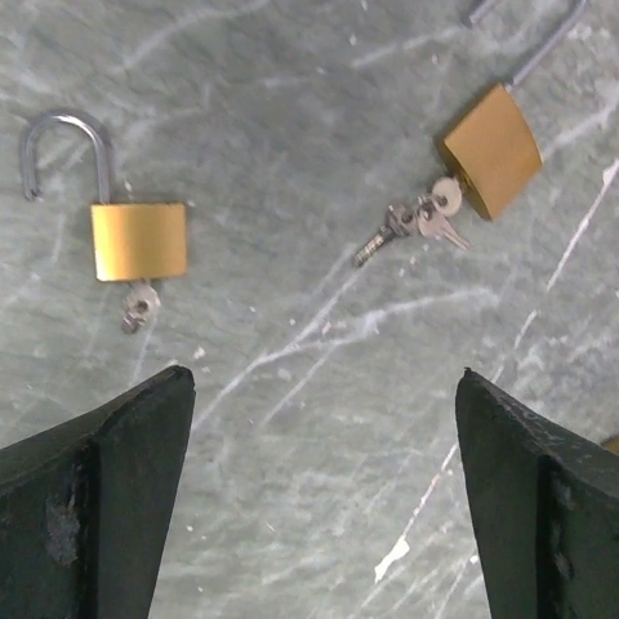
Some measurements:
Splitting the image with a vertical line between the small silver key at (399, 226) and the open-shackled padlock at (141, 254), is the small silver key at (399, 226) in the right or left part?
right
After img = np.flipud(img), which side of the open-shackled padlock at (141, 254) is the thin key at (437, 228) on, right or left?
right
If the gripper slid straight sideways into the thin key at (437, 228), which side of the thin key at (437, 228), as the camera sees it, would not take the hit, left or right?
right
